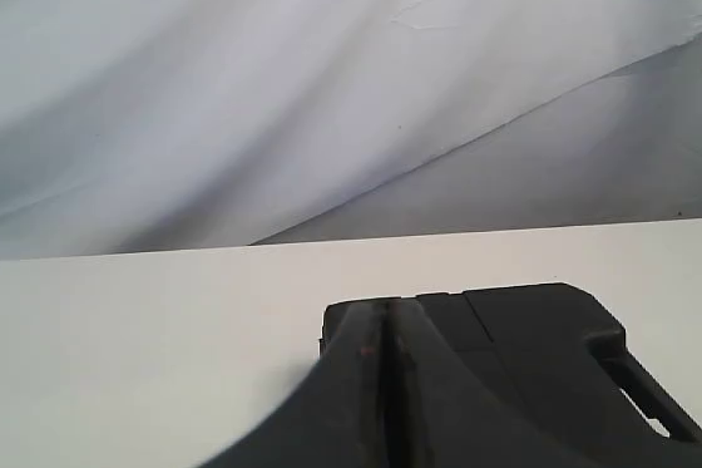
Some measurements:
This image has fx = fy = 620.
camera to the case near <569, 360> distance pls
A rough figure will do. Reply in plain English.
Approximately 396 mm.
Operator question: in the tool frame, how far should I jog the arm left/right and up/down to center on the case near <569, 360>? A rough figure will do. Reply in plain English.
The in-plane displacement from the gripper axis to the case near <569, 360> amounts to 120 mm right and 159 mm down.
